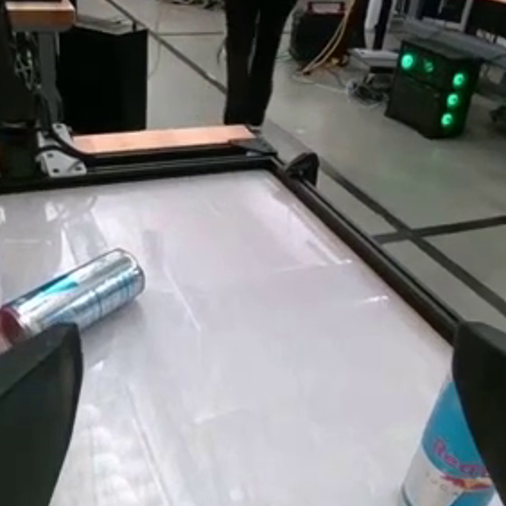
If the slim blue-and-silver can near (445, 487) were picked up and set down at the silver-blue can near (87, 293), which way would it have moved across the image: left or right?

left

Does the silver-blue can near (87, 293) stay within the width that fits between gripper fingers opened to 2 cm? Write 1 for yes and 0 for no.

0

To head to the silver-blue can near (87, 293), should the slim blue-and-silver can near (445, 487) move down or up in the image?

up

